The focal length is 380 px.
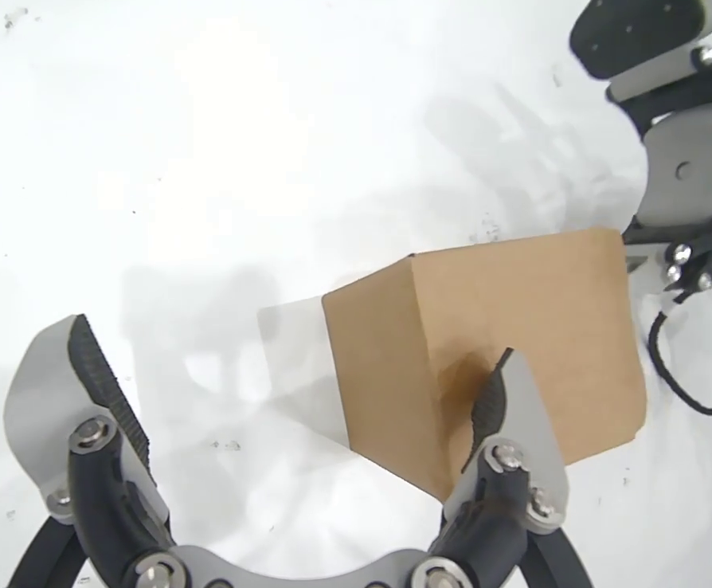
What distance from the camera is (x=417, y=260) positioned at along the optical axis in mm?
123

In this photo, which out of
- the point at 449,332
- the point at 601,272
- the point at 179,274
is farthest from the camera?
the point at 179,274

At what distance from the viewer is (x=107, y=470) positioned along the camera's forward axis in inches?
2.43

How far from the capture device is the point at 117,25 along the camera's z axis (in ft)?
0.579

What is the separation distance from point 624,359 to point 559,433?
38mm

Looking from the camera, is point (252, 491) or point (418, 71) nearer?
point (252, 491)

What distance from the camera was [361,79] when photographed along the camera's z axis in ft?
0.751

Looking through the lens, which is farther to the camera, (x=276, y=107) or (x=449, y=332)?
(x=276, y=107)

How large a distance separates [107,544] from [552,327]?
0.141 m

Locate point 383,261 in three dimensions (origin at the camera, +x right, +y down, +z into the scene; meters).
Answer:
(0.015, -0.017, 0.216)

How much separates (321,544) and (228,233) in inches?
6.39

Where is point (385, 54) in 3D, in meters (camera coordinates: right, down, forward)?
(0.017, -0.140, 0.239)

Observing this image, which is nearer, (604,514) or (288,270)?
(288,270)

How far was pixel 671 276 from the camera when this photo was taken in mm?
200

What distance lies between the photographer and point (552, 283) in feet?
0.462

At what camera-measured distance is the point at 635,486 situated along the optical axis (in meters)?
0.275

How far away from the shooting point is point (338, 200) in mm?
211

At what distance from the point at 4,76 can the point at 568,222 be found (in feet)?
1.076

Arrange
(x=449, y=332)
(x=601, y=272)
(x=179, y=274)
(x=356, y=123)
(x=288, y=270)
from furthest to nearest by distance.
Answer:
(x=356, y=123) > (x=288, y=270) > (x=179, y=274) > (x=601, y=272) > (x=449, y=332)

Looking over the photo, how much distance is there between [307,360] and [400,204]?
0.338 feet

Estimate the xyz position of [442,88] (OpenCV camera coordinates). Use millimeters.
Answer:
(52, -124, 252)

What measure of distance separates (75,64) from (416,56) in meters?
0.188

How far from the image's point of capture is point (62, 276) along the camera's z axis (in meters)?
0.149
